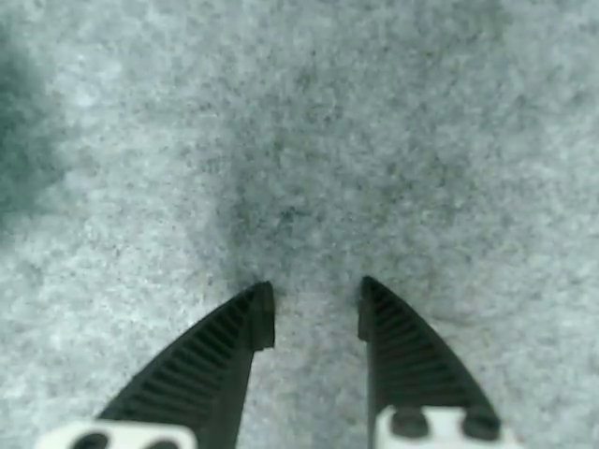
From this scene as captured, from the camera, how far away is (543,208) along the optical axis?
116 mm

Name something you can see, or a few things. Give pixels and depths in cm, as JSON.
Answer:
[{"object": "table", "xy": [374, 139], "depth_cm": 10.8}]

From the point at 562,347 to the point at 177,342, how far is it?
116 mm

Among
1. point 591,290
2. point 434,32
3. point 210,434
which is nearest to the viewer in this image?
point 210,434

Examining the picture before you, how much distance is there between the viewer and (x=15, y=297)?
117 mm

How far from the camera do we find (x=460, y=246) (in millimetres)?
119

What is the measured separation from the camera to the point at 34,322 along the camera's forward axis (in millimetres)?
120

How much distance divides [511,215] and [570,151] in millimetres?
22

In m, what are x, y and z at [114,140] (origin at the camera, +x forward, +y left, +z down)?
(0.104, 0.045, -0.021)

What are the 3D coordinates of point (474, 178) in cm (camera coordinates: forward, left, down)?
(11.2, -4.6, -1.3)

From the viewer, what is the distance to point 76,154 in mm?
105

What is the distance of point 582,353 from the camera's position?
13.3 centimetres

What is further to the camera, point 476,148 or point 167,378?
point 476,148

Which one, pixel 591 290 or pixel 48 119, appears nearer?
pixel 48 119

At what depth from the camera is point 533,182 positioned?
114mm

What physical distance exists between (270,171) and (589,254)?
0.309 feet

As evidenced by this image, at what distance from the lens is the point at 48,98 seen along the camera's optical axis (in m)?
0.100

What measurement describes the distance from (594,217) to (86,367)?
152mm
